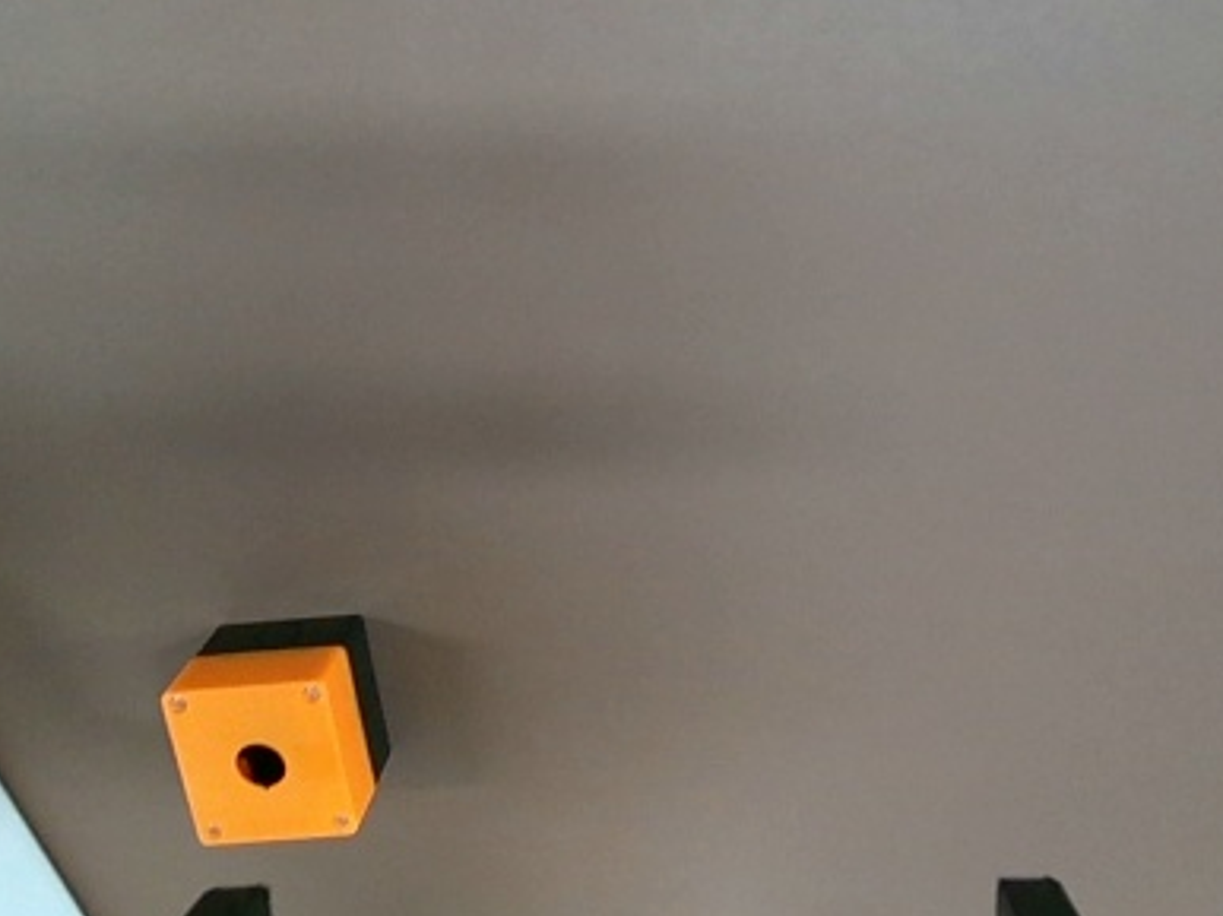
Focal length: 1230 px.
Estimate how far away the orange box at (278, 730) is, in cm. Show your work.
Real size: about 9.2 cm
Endpoints: (171, 740), (383, 722)
Apparent size = sqrt((383 - 171)^2 + (740 - 722)^2) = 213 px
Depth = focal length * real size / apparent size = 1230 * 9.2 / 213 = 53.1 cm
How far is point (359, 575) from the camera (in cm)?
57.0
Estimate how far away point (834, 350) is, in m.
0.532
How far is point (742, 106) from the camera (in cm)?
49.8
